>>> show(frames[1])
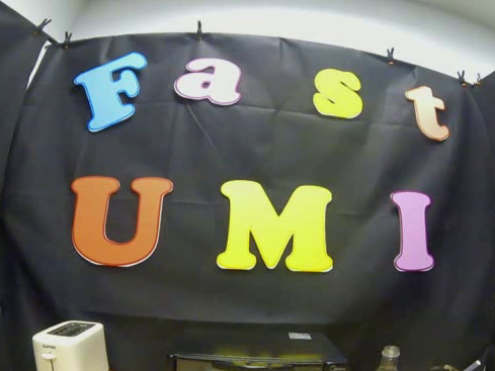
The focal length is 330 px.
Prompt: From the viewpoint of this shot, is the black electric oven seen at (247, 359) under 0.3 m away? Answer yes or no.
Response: no

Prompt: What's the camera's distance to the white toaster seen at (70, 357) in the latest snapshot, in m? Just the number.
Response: 0.484

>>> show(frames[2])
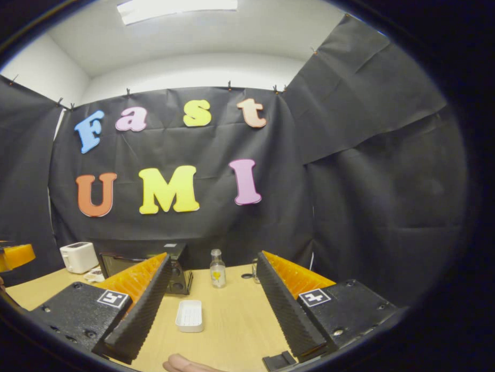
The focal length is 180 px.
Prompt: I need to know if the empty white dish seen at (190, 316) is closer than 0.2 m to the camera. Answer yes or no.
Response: no

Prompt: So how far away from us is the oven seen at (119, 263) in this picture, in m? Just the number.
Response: 0.456

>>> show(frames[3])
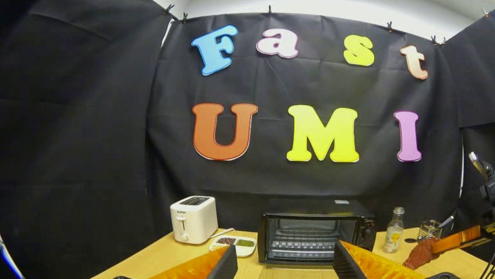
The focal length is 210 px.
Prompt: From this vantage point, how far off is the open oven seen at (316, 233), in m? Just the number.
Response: 0.629

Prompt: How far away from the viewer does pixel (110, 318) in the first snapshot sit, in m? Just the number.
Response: 0.738

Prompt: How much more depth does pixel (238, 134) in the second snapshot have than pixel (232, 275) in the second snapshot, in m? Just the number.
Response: 0.376

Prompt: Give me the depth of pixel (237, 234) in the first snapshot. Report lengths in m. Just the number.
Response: 0.880

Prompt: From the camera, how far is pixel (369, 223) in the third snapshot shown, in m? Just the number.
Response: 0.423

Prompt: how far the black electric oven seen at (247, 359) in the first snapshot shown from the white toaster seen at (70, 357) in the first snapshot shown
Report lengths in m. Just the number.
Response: 0.368

